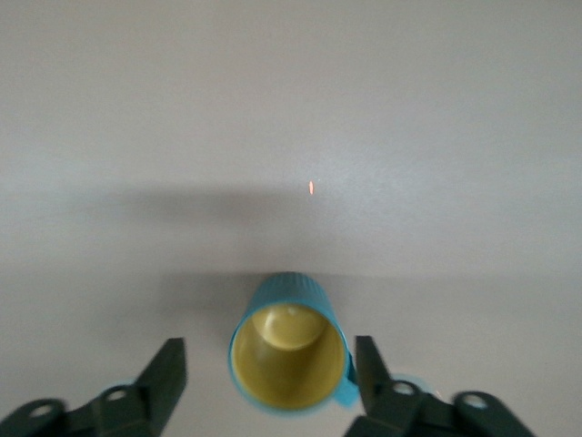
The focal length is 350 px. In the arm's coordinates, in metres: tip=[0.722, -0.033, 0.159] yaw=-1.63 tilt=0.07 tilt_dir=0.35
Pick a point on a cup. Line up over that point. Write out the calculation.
Cup: at (289, 357)
Where the gripper would land: (280, 295)
Gap right in the image ≈ 0.004 m
Gap up in the image ≈ -0.072 m
Image right, in the arm's axes = (cos(yaw), sin(yaw)) = (cos(-1.63), sin(-1.63)) = (-0.059, -0.998)
Image up, in the arm's axes = (-sin(yaw), cos(yaw)) = (0.998, -0.059)
Move = gap right × image right + gap up × image up = 0.004 × (-0.059, -0.998) + (-0.072) × (0.998, -0.059) = (-0.072, 0.000) m
New position = tip + move = (0.722, -0.033) + (-0.072, 0.000) = (0.650, -0.033) m
Length of the move = √((-0.072)² + 0.000²) = 0.072 m
Lined up before the move (within 0.02 m)? 0.072 ≥ 0.02, so no
